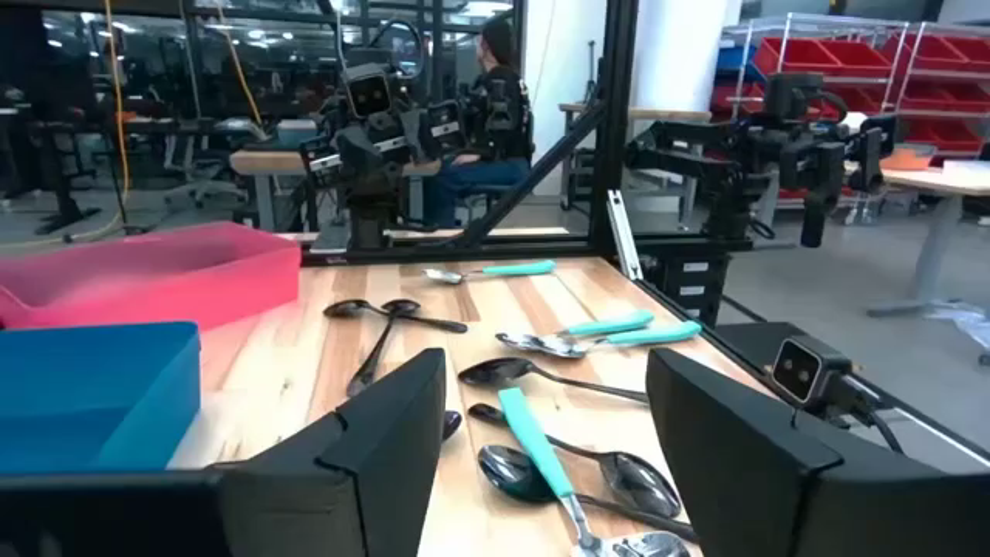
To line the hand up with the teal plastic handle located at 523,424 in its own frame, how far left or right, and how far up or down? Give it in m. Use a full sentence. In the gripper's own frame, pointing the fingers straight at the teal plastic handle located at 523,424 calls for a shift of 0.006 meters to the right and 0.160 meters down.
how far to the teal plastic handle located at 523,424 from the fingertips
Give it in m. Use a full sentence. The straight-line distance between the gripper tips and the teal plastic handle located at 523,424 is 0.259 meters.
